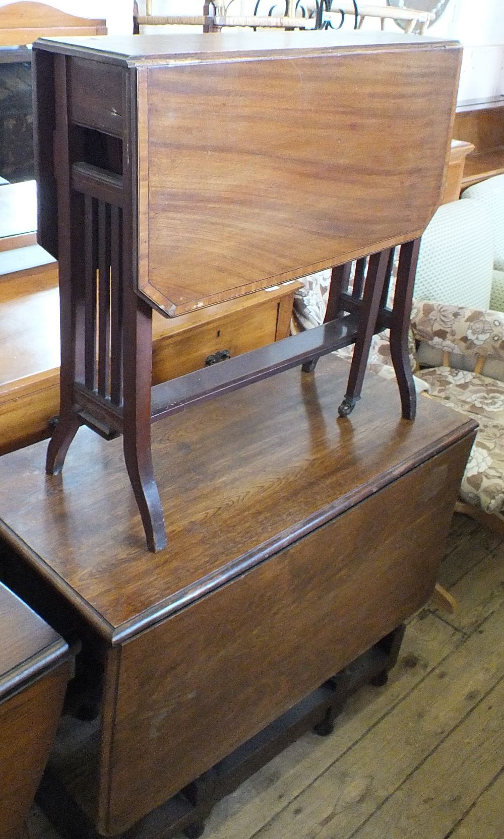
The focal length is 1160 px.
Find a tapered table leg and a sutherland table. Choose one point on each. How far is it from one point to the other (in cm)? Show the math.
Tapered table leg: at (140, 418), depth: about 164.7 cm
Sutherland table: at (231, 204), depth: about 156.6 cm
Offset in the image plane: about 31.9 cm
Depth offset = 164.7 - 156.6 = 8.1 cm
Total distance = sqrt(offset in the image plane^2 + depth offset^2) = sqrt(31.9^2 + 8.1^2) = 32.9 cm
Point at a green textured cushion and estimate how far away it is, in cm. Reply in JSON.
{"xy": [457, 257], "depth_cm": 310.1}
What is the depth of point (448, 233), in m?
3.094
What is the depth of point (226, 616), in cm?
173.8
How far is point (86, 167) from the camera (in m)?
1.556
